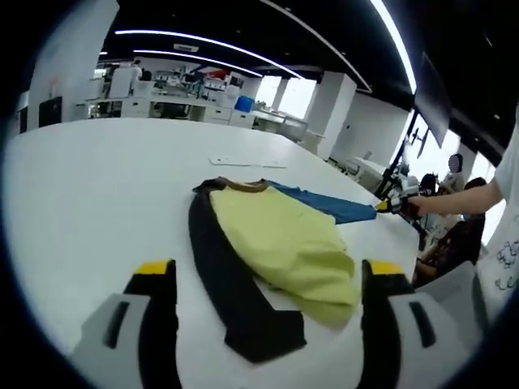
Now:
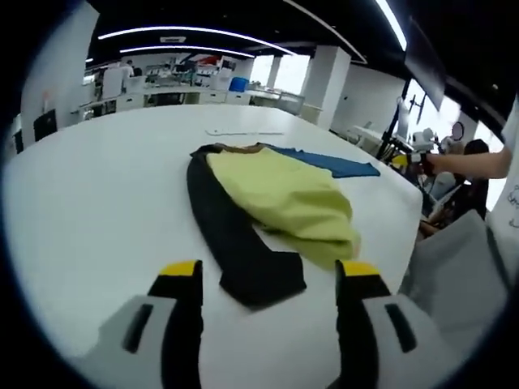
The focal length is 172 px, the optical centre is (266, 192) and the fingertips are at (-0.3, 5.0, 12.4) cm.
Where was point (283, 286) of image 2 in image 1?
[284, 342]
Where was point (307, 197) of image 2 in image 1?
[313, 257]
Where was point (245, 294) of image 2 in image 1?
[247, 347]
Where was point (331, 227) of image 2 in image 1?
[334, 290]
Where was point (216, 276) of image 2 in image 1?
[221, 332]
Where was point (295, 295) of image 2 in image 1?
[296, 350]
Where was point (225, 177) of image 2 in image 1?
[230, 225]
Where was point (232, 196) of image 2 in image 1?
[236, 249]
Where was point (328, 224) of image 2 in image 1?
[332, 287]
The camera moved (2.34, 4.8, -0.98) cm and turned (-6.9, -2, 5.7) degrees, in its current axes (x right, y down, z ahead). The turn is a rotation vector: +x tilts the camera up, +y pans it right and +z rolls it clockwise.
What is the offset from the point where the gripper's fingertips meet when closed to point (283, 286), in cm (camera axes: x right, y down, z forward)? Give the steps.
In image 1: (284, 342)
Lens distortion: too large to triangulate
Depth by eye ≈ 16.1 cm
Right of the camera ≈ 1.8 cm
Down from the camera ≈ 10.0 cm
Offset = (right, down, depth) - fingertips = (1.8, 10.0, 16.1) - (-0.3, 5.0, 12.4) = (2.1, 5.0, 3.7) cm
Between the fingers? no
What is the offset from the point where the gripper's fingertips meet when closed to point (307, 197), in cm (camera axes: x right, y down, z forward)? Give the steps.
In image 1: (313, 257)
Lens distortion: too large to triangulate
Depth by eye ≈ 23.2 cm
Right of the camera ≈ 5.7 cm
Down from the camera ≈ 0.7 cm
Offset = (right, down, depth) - fingertips = (5.7, 0.7, 23.2) - (-0.3, 5.0, 12.4) = (6.0, -4.3, 10.8) cm
Between the fingers? no
